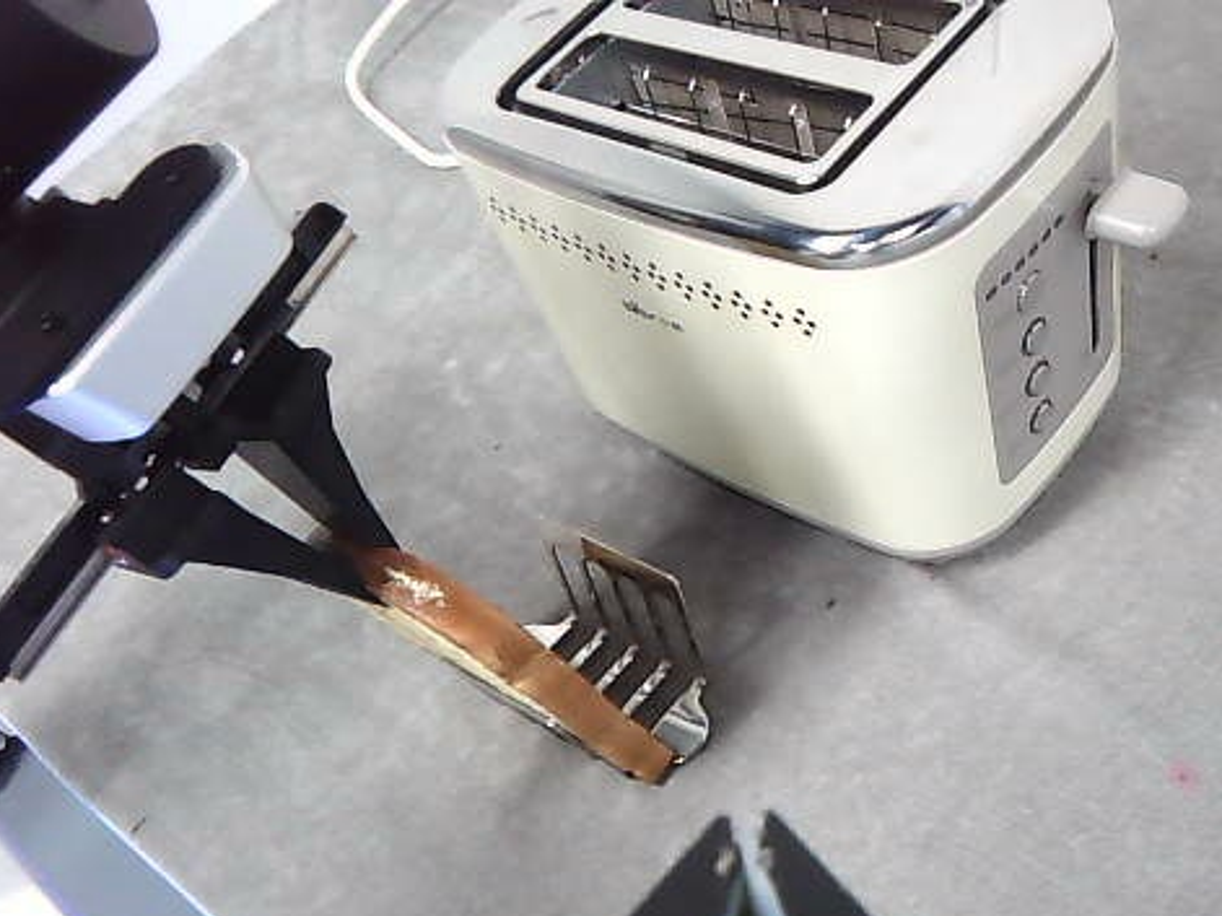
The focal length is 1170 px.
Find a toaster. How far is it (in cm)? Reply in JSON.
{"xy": [808, 258], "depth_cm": 36.0}
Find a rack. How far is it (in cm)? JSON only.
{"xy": [639, 639], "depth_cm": 51.3}
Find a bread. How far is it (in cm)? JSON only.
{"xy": [520, 670], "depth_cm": 38.9}
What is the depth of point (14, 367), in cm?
26.6
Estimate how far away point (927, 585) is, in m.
0.495
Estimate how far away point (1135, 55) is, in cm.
65.2
